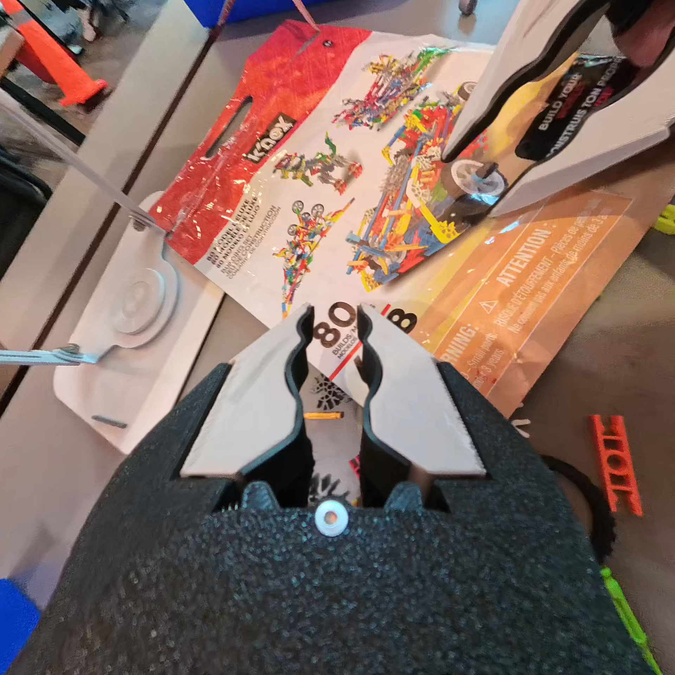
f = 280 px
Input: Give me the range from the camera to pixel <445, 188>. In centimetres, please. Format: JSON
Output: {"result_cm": 18.0}
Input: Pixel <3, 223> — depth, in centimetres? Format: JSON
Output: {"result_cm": 90.7}
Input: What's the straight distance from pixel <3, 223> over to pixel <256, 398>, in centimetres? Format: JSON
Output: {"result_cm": 138.6}
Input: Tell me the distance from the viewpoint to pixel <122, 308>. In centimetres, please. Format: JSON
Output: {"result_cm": 25.6}
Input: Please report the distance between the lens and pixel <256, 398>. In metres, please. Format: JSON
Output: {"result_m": 0.081}
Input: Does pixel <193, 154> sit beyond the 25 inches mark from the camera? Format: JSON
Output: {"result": false}
